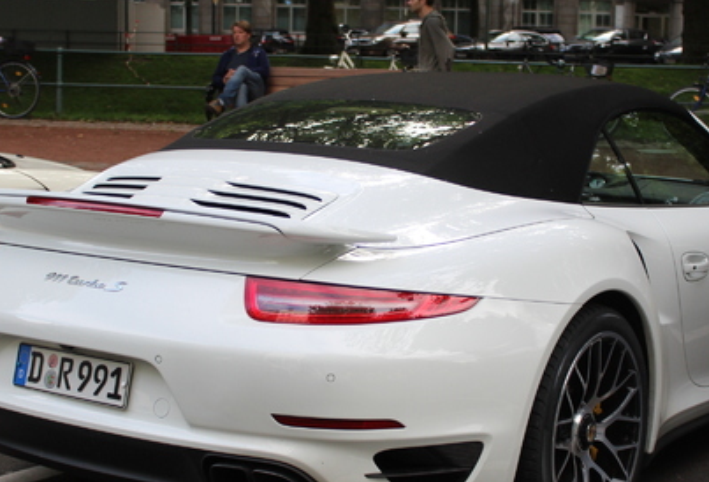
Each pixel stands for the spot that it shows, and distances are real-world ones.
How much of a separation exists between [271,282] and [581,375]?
0.96m

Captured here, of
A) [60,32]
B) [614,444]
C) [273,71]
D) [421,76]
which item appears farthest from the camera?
[60,32]

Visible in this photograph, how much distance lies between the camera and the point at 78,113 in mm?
20395

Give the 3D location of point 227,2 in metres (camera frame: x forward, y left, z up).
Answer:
(75.86, 7.16, 13.47)

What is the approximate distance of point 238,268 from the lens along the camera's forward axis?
334 centimetres

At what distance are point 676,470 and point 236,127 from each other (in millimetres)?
1966

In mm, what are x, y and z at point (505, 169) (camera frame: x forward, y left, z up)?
(3966, -451, 212)

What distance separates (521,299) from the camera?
3.45 meters

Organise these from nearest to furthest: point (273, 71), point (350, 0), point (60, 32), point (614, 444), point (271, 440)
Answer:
1. point (271, 440)
2. point (614, 444)
3. point (273, 71)
4. point (60, 32)
5. point (350, 0)

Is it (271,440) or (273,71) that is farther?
(273,71)

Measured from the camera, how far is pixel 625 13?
239ft

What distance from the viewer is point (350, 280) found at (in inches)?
128

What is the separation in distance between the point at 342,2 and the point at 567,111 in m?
72.0

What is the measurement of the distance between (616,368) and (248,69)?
10034mm

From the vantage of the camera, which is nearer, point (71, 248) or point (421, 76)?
point (71, 248)

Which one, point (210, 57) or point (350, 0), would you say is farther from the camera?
point (350, 0)

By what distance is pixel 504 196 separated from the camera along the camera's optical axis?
3.87m

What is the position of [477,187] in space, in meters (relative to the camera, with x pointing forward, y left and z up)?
(3.86, -0.36, 0.16)

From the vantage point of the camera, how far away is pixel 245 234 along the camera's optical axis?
3279 mm

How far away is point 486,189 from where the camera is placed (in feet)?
12.7

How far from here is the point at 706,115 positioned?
58.8 ft

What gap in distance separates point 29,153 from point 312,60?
787 cm

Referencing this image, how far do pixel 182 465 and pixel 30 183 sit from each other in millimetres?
2428
